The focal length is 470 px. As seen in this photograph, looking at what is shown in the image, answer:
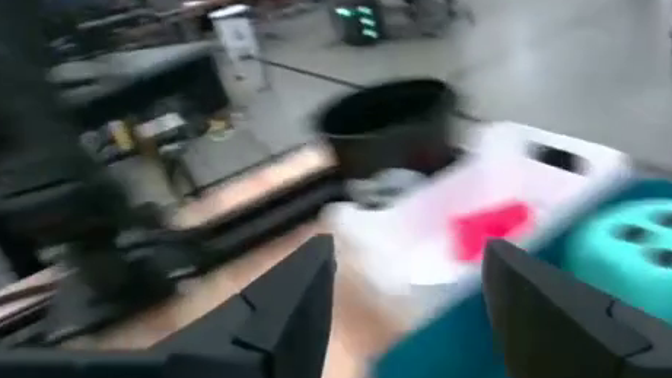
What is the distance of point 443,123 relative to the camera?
0.417 meters

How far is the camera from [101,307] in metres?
0.463

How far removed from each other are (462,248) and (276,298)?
0.284m

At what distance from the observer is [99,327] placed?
0.449 meters

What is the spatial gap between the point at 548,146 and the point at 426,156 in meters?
0.106

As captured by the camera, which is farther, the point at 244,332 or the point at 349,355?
the point at 349,355

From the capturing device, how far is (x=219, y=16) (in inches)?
157.75

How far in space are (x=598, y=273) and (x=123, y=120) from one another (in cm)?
75.6

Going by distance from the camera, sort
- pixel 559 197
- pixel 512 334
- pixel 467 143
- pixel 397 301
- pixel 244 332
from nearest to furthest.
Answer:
1. pixel 244 332
2. pixel 512 334
3. pixel 397 301
4. pixel 559 197
5. pixel 467 143

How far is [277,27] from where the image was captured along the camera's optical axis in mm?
4661

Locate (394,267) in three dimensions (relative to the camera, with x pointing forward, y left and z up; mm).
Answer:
(319, -40, -53)

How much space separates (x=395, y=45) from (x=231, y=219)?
12.677ft

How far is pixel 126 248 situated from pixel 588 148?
41.4cm

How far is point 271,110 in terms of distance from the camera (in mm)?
3417

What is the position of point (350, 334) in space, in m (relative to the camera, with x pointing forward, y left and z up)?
(0.373, -0.012, -0.113)

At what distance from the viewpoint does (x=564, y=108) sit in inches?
101.71

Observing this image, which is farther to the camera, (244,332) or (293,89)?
(293,89)

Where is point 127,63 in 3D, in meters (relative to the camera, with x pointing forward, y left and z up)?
(0.899, 0.386, 0.234)

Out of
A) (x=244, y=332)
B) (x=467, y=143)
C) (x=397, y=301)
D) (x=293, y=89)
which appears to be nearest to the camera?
(x=244, y=332)

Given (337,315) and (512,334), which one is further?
(337,315)

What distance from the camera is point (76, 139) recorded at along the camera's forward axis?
0.407 meters

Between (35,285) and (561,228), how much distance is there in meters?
0.540

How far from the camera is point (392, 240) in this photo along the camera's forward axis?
0.398 m
